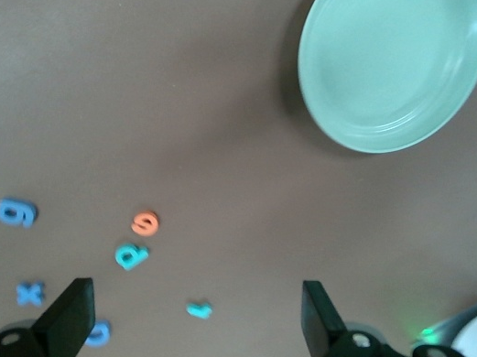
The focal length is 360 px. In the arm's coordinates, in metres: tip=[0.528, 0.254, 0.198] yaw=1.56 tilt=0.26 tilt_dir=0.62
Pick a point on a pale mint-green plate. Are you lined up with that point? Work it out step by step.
Pale mint-green plate: pixel (396, 35)
Going straight down, the gripper lands at: (180, 154)
Offset right in the image: about 0.221 m
Offset up in the image: about 0.114 m
Image right, in the arm's axes = (cos(yaw), sin(yaw)) = (cos(1.56), sin(1.56)) = (0.011, 1.000)
Image up, in the arm's axes = (-sin(yaw), cos(yaw)) = (-1.000, 0.011)
Move = offset right * image right + offset up * image up = 0.221 * (0.011, 1.000) + 0.114 * (-1.000, 0.011) = (-0.112, 0.222) m
New position = tip + move = (0.528, 0.254) + (-0.112, 0.222) = (0.416, 0.476) m
Distance to move = sqrt((-0.112)^2 + 0.222^2) = 0.249 m
Lined up (within 0.02 m)? 0.249 >= 0.02, so no
